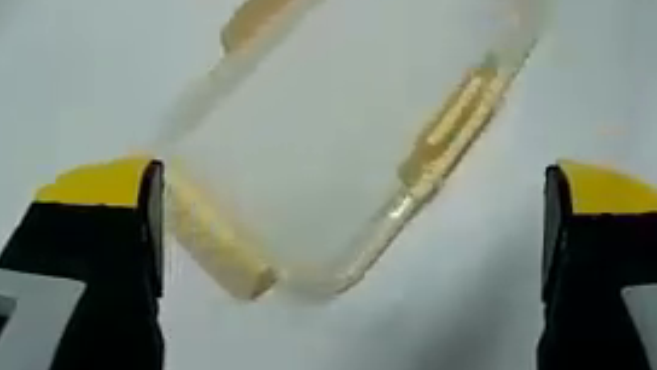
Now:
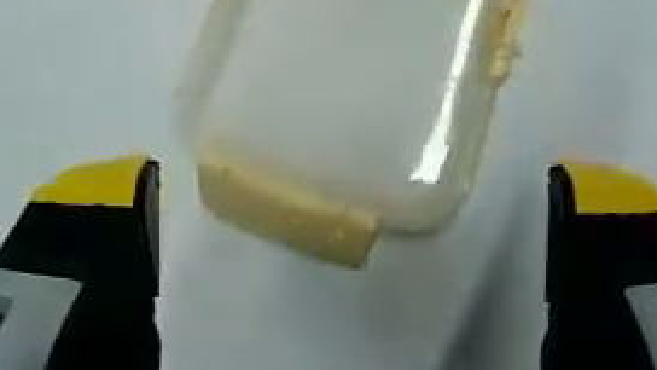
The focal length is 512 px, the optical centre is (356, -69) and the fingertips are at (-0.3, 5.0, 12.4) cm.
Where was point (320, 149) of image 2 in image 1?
[263, 203]
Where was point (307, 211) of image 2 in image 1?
[230, 248]
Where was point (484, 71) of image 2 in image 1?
[406, 189]
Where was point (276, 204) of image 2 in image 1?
[207, 234]
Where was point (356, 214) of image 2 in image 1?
[267, 263]
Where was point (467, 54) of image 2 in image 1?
[398, 171]
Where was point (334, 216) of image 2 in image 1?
[247, 256]
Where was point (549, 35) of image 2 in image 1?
[480, 177]
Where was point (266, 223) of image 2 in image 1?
[196, 246]
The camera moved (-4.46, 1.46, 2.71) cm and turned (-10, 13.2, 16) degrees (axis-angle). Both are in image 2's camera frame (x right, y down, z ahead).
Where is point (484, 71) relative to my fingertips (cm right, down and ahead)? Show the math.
In image 1: (406, 189)
Lens distortion: significant, but it mostly cancels in the depth
Corrected for the turn = (406, 189) rotated by (10, -13.2, -16) degrees = (342, 78)
Shift in x = 342 − 484 = -142 px
Pixels from centre = 342 − 356 = -14 px
Depth = (focal length × move right − pixels from centre × move ahead) / shift = (512 × (-4.46) − (-14) × 2.71) / (-142) = (-2283.52 − (-37.94)) / (-142) = -2245.58 / (-142) = 15.8 cm
Right of the camera ≈ 4.1 cm
Down from the camera ≈ 4.5 cm
From the fingertips = (right, down, depth) − fingertips = (4.1, 4.5, 15.8) − (-0.3, 5.0, 12.4) = (4.4, -0.5, 3.4) cm
Between the fingers? no
